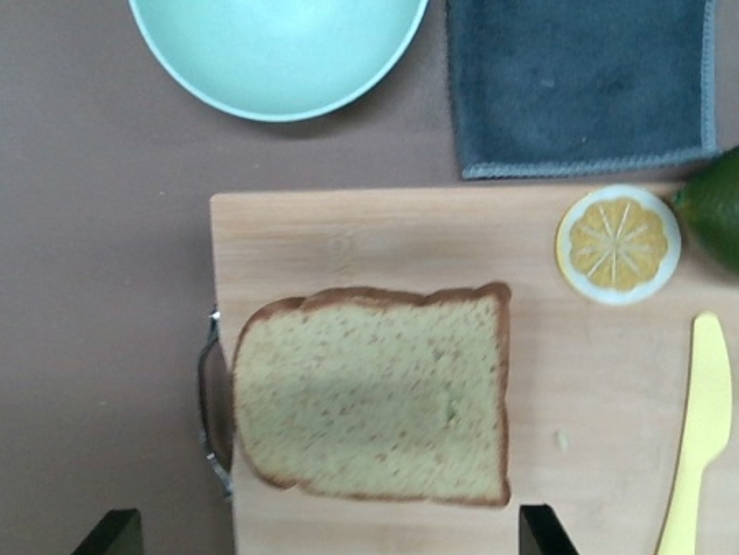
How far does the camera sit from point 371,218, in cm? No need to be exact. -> 32 centimetres
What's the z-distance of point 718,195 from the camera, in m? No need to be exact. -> 0.25 metres
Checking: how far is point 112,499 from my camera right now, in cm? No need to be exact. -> 38 centimetres
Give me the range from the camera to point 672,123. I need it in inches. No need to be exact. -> 12 inches
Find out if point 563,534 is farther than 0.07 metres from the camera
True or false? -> true
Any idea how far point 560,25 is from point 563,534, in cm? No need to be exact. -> 25 centimetres
